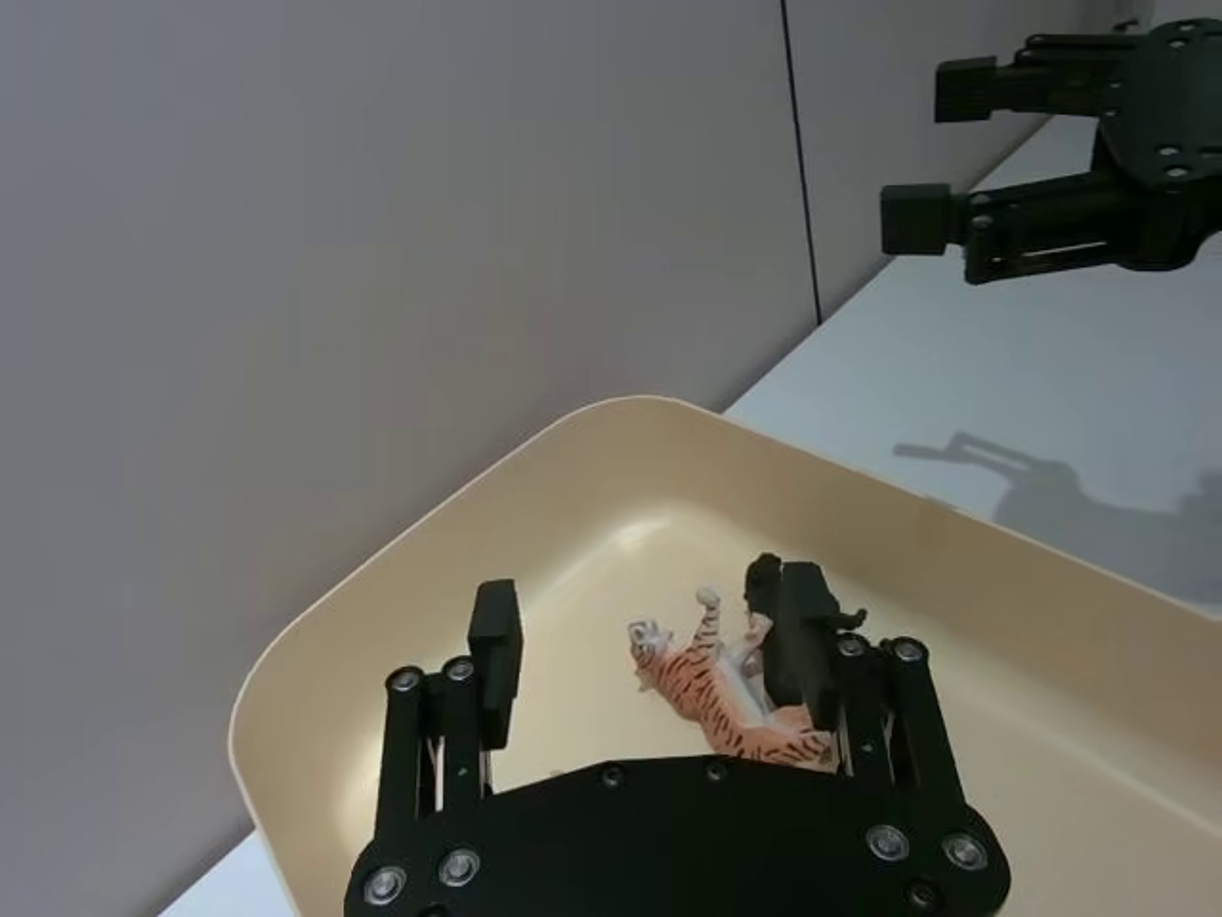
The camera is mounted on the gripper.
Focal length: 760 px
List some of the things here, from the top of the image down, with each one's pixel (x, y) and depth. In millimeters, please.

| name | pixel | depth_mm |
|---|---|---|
| orange tiger figurine | [709, 682] | 299 |
| beige plastic bin | [1081, 702] | 277 |

